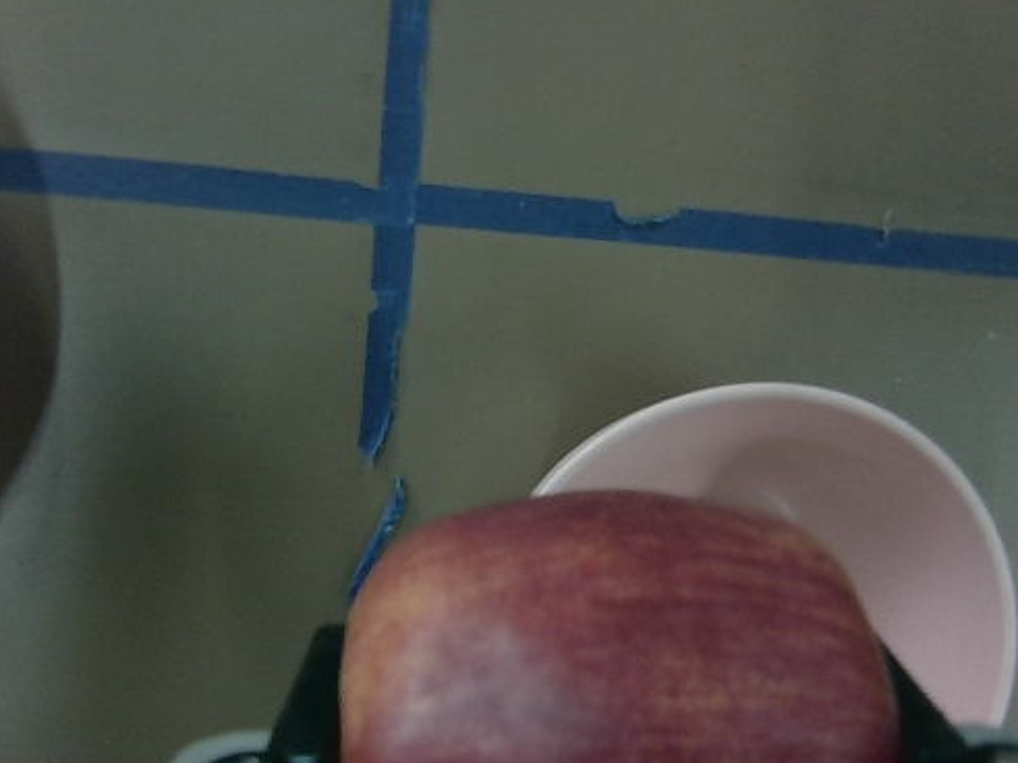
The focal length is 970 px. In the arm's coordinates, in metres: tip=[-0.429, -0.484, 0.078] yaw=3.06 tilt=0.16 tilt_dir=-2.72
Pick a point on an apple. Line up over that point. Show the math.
Apple: pixel (620, 726)
Where the gripper would land: (590, 673)
Error right in the image ≈ -0.005 m (as if seen from straight overhead; perspective puts the point's pixel right of the landing spot)
Error up in the image ≈ 0.010 m (as if seen from straight overhead; perspective puts the point's pixel below the landing spot)
Image right, in the arm's axes = (cos(yaw), sin(yaw)) = (cos(3.06), sin(3.06)) = (-0.997, 0.082)
Image up, in the arm's axes = (-sin(yaw), cos(yaw)) = (-0.082, -0.997)
Move = error right × image right + error up × image up = -0.005 × (-0.997, 0.082) + 0.010 × (-0.082, -0.997) = (0.004, -0.010) m
Target = tip + move = (-0.429, -0.484) + (0.004, -0.010) = (-0.425, -0.494) m
Length of the move = √(0.004² + (-0.010)²) = 0.011 m
Lined up before the move (within 0.02 m)? 0.011 < 0.02, so yes
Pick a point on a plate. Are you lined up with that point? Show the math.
Plate: pixel (815, 457)
Where the gripper would land: (590, 673)
Error right in the image ≈ 0.067 m
Error up in the image ≈ 0.025 m
Image right, in the arm's axes = (cos(yaw), sin(yaw)) = (cos(3.06), sin(3.06)) = (-0.997, 0.082)
Image up, in the arm's axes = (-sin(yaw), cos(yaw)) = (-0.082, -0.997)
Move = error right × image right + error up × image up = 0.067 × (-0.997, 0.082) + 0.025 × (-0.082, -0.997) = (-0.069, -0.019) m
Target = tip + move = (-0.429, -0.484) + (-0.069, -0.019) = (-0.498, -0.503) m
Length of the move = √((-0.069)² + (-0.019)²) = 0.072 m
Lined up (within 0.02 m)? 0.072 ≥ 0.02, so no
